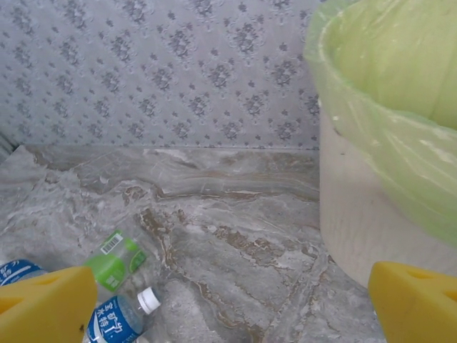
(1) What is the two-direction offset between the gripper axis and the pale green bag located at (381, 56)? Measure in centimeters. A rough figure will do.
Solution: Right: 19 cm, up: 5 cm
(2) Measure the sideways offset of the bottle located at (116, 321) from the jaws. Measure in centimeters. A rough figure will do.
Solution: Left: 14 cm
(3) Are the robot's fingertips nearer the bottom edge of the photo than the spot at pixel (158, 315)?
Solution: No
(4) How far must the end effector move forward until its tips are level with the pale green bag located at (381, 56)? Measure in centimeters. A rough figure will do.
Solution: About 30 cm
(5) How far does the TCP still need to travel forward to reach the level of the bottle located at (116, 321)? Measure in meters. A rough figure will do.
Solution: About 0.17 m
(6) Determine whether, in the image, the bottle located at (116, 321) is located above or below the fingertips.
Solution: Below
